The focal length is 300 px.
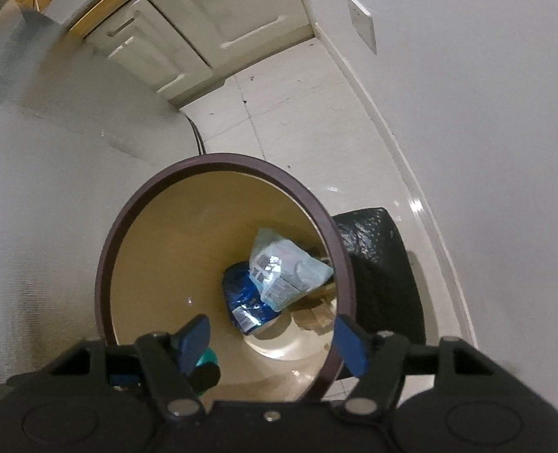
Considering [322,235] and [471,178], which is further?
[471,178]

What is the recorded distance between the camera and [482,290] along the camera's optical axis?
42.4cm

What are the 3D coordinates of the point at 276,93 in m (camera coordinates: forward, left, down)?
(0.856, 0.008, -0.403)

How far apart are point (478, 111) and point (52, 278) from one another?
548mm

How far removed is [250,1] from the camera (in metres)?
0.66

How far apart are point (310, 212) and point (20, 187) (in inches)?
15.56

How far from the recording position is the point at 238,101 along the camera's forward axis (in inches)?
35.18

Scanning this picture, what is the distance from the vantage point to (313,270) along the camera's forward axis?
1.247 ft

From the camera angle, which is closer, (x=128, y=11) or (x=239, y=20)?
(x=128, y=11)

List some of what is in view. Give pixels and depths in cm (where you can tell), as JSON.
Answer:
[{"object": "blue wrapper", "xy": [244, 293], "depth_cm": 43.3}, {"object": "teal cap", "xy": [209, 356]}, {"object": "socket plate", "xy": [361, 21], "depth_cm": 43.5}, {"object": "tiled floor", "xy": [288, 114], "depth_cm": 82.6}, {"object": "packet", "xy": [288, 272], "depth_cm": 38.0}, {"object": "black bag", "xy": [377, 272], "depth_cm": 43.9}]

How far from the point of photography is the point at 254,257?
15.44 inches

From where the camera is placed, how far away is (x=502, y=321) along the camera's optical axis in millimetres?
358

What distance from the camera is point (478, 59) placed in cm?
20.3

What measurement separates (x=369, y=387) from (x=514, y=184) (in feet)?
0.97

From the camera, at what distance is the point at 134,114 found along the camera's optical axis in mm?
630

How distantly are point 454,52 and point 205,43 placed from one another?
2.429 ft

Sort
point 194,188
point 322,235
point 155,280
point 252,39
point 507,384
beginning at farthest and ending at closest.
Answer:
point 252,39 > point 155,280 > point 194,188 > point 322,235 > point 507,384

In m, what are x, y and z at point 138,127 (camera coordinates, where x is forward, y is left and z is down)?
(0.627, 0.325, -0.236)
